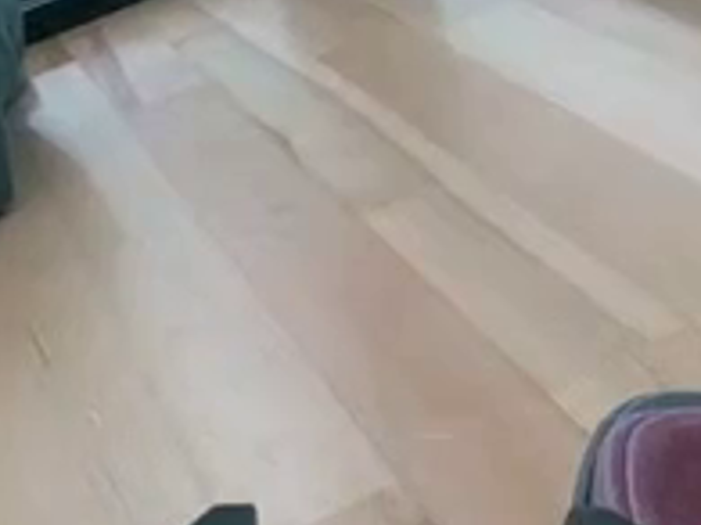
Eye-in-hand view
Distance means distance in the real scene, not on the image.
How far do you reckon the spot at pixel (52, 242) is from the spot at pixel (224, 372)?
14 centimeters
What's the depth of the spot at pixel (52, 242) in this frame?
49 centimeters
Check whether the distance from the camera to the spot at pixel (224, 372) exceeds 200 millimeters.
Yes
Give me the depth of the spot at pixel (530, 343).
35 centimeters
